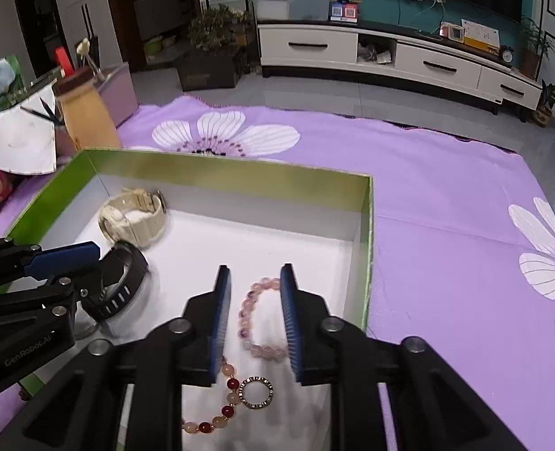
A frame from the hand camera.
1. Distance, pixel (458, 23) to pixel (460, 84) (inches)? Digits only.
19.3
2. I'd like the distance from the camera to pixel (427, 97). (in inches) Digits only.
56.5
3. In terms of depth, which comes first from the camera: pixel (379, 304) or pixel (262, 29)?
pixel (379, 304)
4. So how far away from us is pixel (381, 237) in this picture (inches)? Digits only.
9.3
5. What's the depth of pixel (273, 239) in this frame (inches)? Digits only.
9.2
6. What's the camera's distance to pixel (460, 84) (inches)? Digits only.
50.5
7. What's the z-distance of pixel (458, 23) from the camera (inches)? Digits only.
46.2
